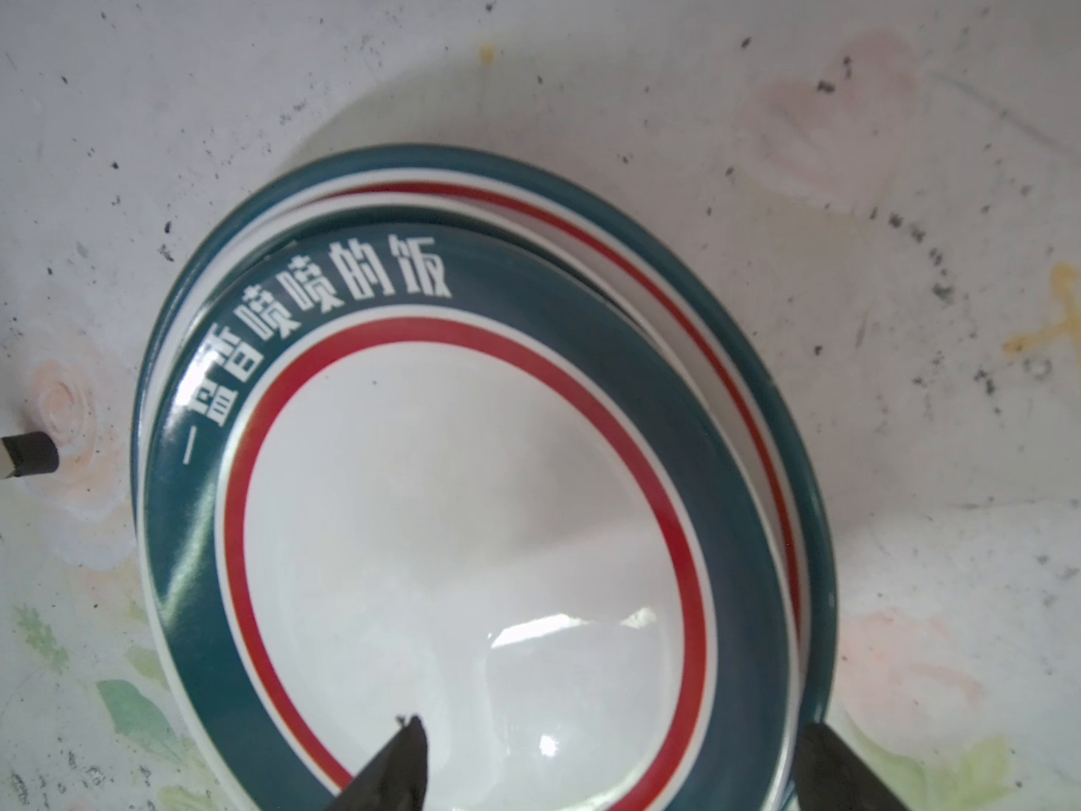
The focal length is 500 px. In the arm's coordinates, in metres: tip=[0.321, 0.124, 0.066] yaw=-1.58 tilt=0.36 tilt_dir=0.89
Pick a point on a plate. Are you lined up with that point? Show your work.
Plate: pixel (451, 524)
Going straight down, the gripper lands at: (643, 652)
Gap right in the picture ≈ -0.056 m
Gap up in the picture ≈ 0.024 m
Picture right, in the arm's axes = (cos(yaw), sin(yaw)) = (cos(-1.58), sin(-1.58)) = (-0.009, -1.000)
Picture up, in the arm's axes = (-sin(yaw), cos(yaw)) = (1.000, -0.009)
Move = gap right × picture right + gap up × picture up = -0.056 × (-0.009, -1.000) + 0.024 × (1.000, -0.009) = (0.025, 0.056) m
New position = tip + move = (0.321, 0.124) + (0.025, 0.056) = (0.346, 0.180) m
Distance to move = √(0.025² + 0.056²) = 0.061 m
Lined up (within 0.02 m)? 0.061 ≥ 0.02, so no
